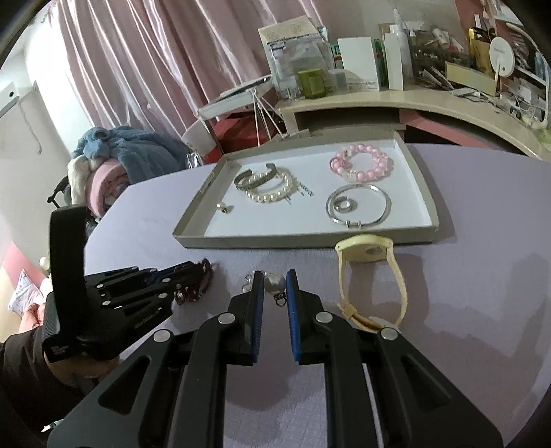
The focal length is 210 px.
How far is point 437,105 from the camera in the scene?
1.255ft

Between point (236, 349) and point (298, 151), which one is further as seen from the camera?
point (298, 151)

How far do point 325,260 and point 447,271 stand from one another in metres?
0.119

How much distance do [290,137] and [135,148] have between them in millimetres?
799

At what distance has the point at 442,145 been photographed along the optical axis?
0.248 metres

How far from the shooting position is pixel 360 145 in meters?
0.287

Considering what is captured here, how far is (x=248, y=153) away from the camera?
0.354 metres

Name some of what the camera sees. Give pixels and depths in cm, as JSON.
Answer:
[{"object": "pearl earring", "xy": [274, 283], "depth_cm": 12.1}, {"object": "tray", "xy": [303, 238], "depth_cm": 19.2}]

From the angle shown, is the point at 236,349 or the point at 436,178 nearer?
the point at 236,349

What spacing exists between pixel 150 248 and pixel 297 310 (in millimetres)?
300

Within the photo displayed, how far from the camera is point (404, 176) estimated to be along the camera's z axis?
0.230m

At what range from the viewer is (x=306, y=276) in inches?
7.45

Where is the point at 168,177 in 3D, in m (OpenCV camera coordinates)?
(-0.265, -0.117, 0.474)

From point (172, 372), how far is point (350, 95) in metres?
0.704

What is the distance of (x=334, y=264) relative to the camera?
188 mm

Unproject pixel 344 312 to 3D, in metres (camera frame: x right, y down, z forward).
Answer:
(0.050, 0.063, 0.138)

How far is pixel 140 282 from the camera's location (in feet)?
0.585

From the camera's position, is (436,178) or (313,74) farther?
(313,74)
